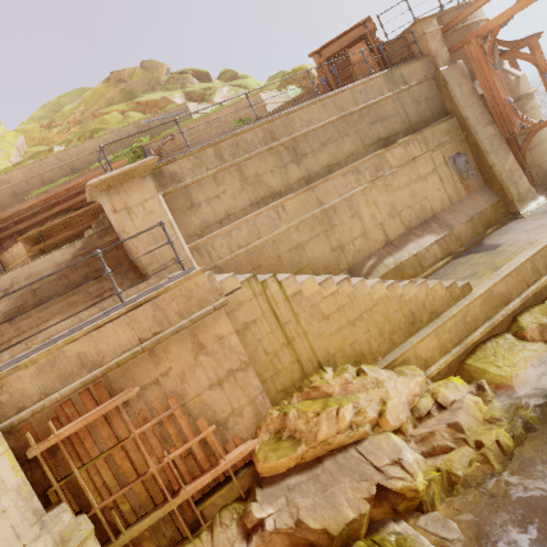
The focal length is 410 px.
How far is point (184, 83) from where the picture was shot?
28.7 meters

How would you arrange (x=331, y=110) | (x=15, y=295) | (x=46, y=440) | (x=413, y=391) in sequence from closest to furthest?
(x=46, y=440) < (x=413, y=391) < (x=15, y=295) < (x=331, y=110)

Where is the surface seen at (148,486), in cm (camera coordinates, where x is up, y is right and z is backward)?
(-336, -200, -657)

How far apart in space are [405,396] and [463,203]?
25.2 ft

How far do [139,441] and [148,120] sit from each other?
16000 mm

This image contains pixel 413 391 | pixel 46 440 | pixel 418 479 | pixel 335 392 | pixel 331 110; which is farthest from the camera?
pixel 331 110

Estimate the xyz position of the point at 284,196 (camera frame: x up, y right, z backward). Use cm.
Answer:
(212, 27, -1102)

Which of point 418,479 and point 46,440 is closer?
point 46,440

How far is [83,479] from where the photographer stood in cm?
614

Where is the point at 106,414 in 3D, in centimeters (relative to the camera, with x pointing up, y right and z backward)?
(-220, -263, -636)

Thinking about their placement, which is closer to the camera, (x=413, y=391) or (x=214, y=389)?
(x=214, y=389)

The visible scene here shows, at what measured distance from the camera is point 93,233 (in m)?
10.9

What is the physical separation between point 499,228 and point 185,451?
11.5 metres

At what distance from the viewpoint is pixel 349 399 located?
769 cm

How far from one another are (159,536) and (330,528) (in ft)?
8.86

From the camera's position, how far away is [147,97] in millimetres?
26270

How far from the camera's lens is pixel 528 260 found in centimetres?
1025

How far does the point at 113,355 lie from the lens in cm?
642

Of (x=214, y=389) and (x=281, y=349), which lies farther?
(x=281, y=349)

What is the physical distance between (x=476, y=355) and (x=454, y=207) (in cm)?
564

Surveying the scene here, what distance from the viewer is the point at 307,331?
7942mm

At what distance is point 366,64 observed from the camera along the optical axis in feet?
44.1

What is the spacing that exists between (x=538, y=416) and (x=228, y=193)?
8.06m
